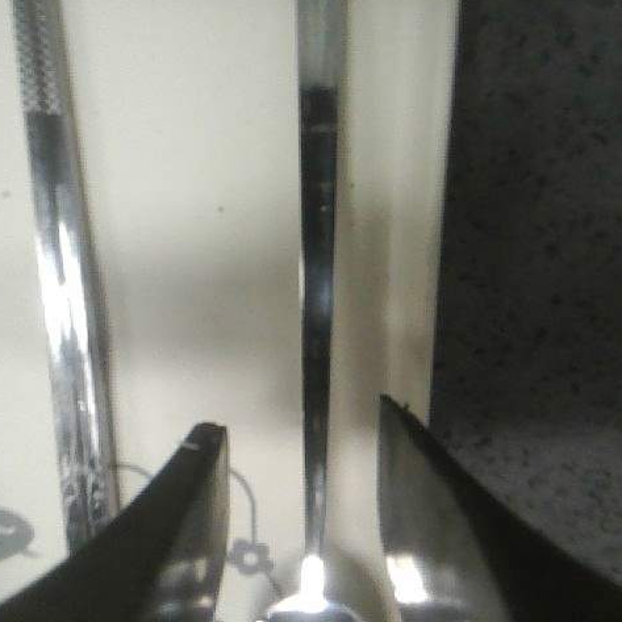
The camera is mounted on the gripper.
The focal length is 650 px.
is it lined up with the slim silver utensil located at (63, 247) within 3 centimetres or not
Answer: nope
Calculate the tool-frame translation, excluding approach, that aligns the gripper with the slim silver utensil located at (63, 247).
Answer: It's 0.055 metres left and 0.029 metres up in the gripper's frame.
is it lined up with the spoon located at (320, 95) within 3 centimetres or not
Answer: nope
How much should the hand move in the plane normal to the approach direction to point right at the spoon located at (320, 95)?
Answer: Aligning the claw with the spoon located at (320, 95) in the end effector's frame takes 0.002 metres right and 0.062 metres up.
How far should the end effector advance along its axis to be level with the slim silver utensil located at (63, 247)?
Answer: 0.041 metres in the pointing direction.
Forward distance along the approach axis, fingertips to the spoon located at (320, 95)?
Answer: Roughly 0.041 metres.
